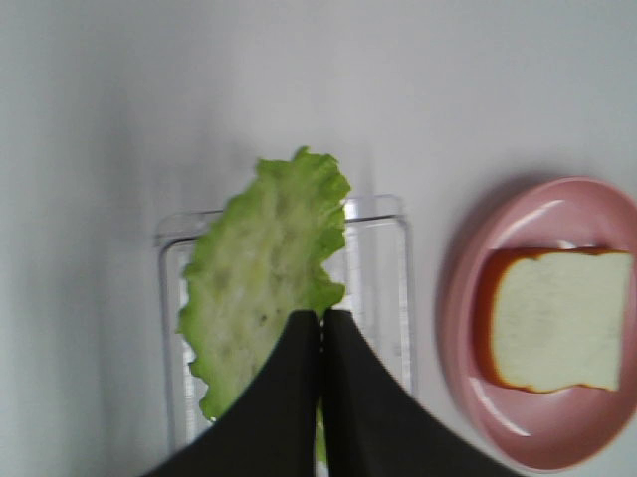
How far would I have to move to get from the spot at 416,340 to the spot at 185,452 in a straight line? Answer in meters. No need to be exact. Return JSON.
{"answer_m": 0.29}
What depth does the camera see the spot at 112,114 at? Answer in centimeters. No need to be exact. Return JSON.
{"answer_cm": 25}
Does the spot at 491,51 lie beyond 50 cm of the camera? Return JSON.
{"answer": false}
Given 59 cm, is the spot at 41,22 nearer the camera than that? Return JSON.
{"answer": true}
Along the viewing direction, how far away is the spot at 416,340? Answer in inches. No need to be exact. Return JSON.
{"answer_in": 13}
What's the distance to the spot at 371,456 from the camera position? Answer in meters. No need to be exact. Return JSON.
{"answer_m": 0.06}
